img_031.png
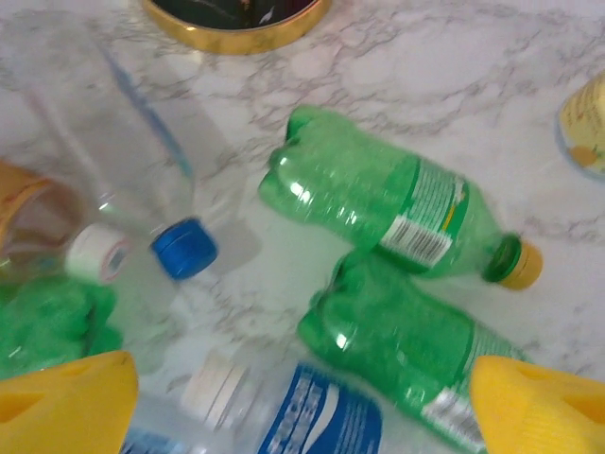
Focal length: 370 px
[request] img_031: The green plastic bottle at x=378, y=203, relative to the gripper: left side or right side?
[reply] right
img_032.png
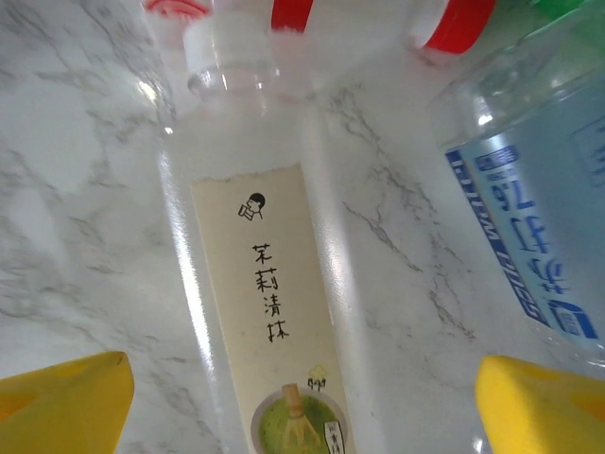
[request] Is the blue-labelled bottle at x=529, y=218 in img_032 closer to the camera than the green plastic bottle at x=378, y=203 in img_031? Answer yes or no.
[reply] yes
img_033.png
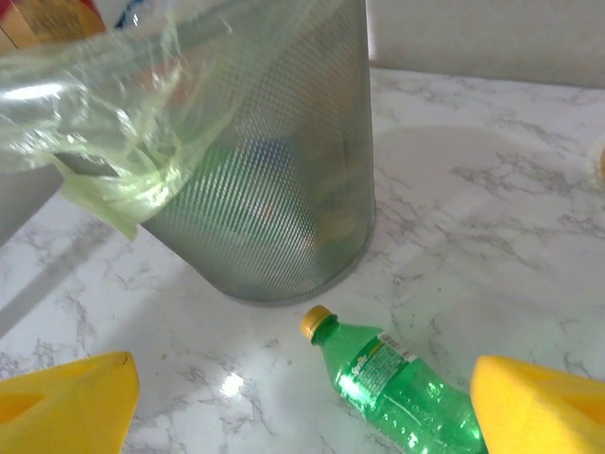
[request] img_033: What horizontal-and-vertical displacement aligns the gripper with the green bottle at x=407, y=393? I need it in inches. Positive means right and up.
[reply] [2.8, -5.3]
